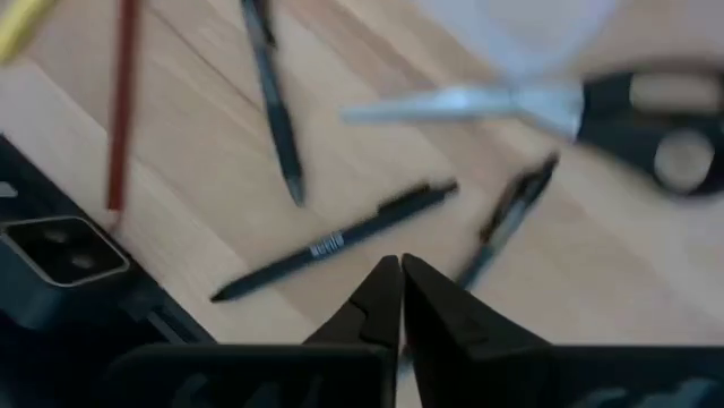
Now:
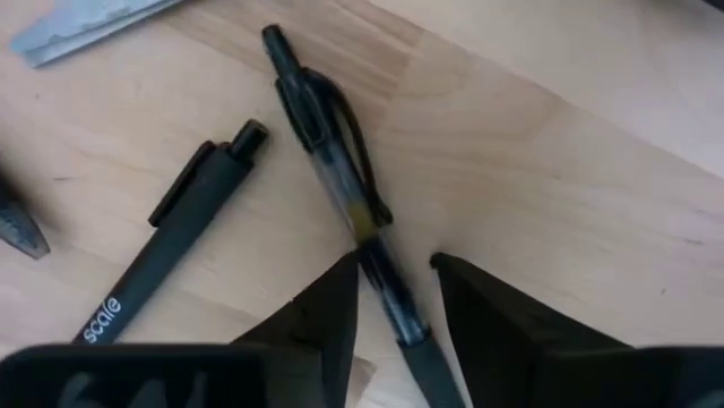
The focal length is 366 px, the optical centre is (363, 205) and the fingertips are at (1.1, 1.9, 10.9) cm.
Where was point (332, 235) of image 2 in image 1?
[459, 246]
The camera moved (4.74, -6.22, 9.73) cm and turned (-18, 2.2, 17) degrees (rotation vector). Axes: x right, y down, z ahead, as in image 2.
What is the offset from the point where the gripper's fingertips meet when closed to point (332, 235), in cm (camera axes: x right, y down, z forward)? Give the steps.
Match in image 1: (459, 246)
Lens distortion: small
Corrected for the turn = (459, 246) rotated by (18, -2.2, -17) degrees = (437, 103)
Disparity in y = 103 - 235 = -132 px
Pixels from centre = 103 - 205 = -102 px
Depth = (focal length * move down - pixels from centre * move ahead) / disparity = (366 * (-6.22) - (-102) * 9.73) / (-132) = (-2276.52 - (-992.46)) / (-132) = -1284.06 / (-132) = 9.7 cm
Right of the camera = (x - centre x) * depth / focal length = (332 - 363) * 9.7 / 366 = -0.8 cm
Down from the camera = (y - centre y) * depth / focal length = (235 - 205) * 9.7 / 366 = 0.8 cm
From the fingertips = (right, down, depth) - fingertips = (-0.8, 0.8, 9.7) - (1.1, 1.9, 10.9) = (-1.9, -1.1, -1.2) cm
Would the fingertips close on that exact spot? maybe
